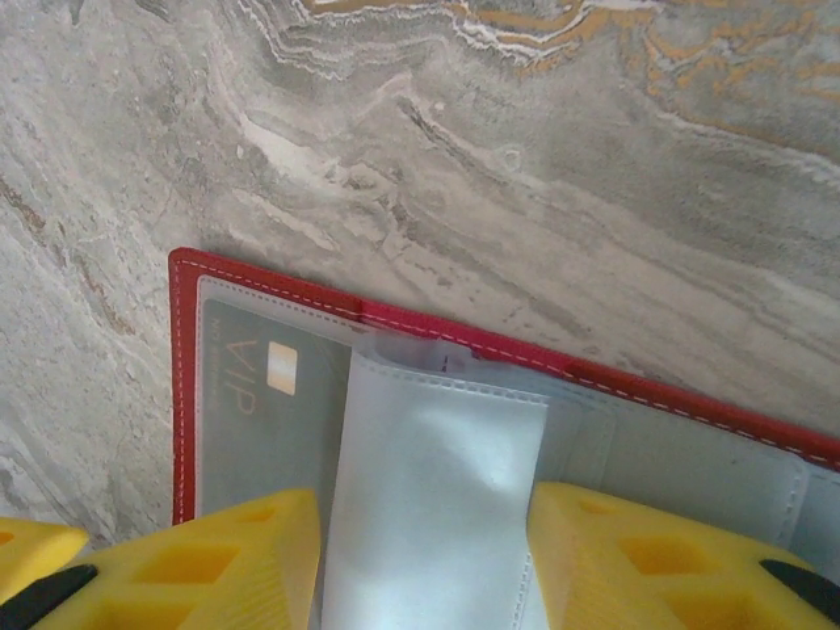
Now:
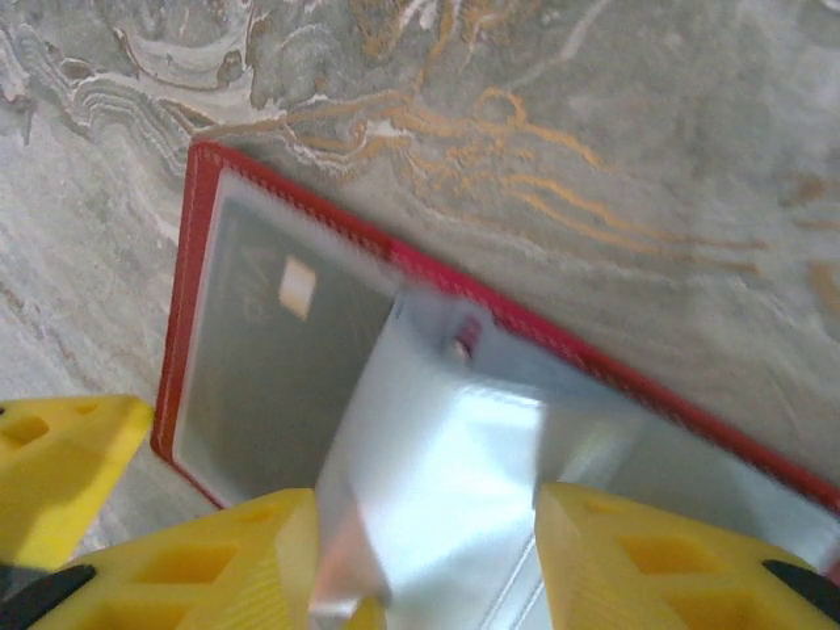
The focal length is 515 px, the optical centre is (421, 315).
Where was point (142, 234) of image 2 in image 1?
[217, 139]
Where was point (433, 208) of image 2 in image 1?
[672, 111]
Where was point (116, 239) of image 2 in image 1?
[180, 145]
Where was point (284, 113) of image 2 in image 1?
out of view
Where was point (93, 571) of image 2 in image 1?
on the gripper
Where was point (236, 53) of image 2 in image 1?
out of view
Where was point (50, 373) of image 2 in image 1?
[68, 307]
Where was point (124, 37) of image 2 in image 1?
out of view
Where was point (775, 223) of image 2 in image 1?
out of view
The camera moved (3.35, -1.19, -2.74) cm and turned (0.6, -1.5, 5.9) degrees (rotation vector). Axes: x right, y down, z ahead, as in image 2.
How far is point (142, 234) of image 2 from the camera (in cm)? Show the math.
Match in image 1: (217, 139)
Lens distortion: small
Corrected for the turn = (217, 139) rotated by (-0.6, 1.5, -5.9) degrees = (217, 168)
Parallax in x = 217 - 142 = 75 px
Pixels from centre = 217 - 421 = -204 px
Depth = (focal length × move right - pixels from centre × move ahead) / parallax = (515 × 3.35 - (-204) × (-2.74)) / 75 = (1725.25 - 558.96) / 75 = 1166.29 / 75 = 15.6 cm
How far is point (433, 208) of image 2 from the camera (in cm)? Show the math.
Match in image 1: (672, 111)
Lens distortion: small
Corrected for the turn = (672, 111) rotated by (-0.6, 1.5, -5.9) degrees = (665, 89)
Parallax in x = 665 - 433 = 232 px
Pixels from centre = 665 - 421 = 244 px
Depth = (focal length × move right - pixels from centre × move ahead) / parallax = (515 × 3.35 - 244 × (-2.74)) / 232 = (1725.25 - (-668.56)) / 232 = 2393.81 / 232 = 10.3 cm
